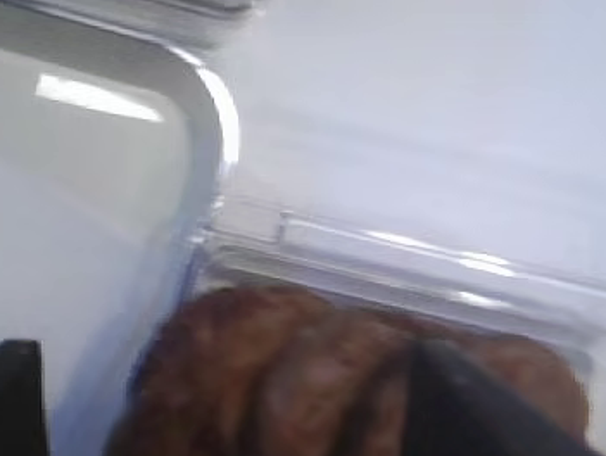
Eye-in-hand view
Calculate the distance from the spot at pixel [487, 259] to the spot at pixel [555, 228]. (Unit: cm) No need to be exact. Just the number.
2
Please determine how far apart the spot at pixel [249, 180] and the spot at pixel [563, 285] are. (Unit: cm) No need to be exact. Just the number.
10
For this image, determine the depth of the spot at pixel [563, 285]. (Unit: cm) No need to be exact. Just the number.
26
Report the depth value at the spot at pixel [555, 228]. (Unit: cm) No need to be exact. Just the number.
26
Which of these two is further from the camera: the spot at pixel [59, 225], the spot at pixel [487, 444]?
spot at pixel [59, 225]
